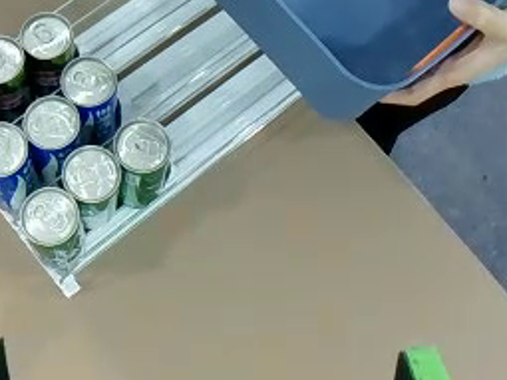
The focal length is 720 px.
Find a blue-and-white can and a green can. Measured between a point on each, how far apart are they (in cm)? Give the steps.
Blue-and-white can: at (52, 122), depth: about 63.2 cm
Green can: at (144, 148), depth: about 63.5 cm
Gap across the image: about 8.5 cm
Depth gap = 63.5 - 63.2 = 0.3 cm
Distance = sqrt(gap across the image^2 + depth gap^2) = sqrt(8.5^2 + 0.3^2) = 8.5 cm
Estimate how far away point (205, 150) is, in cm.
78.1
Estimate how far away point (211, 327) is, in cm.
72.8
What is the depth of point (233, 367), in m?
0.72
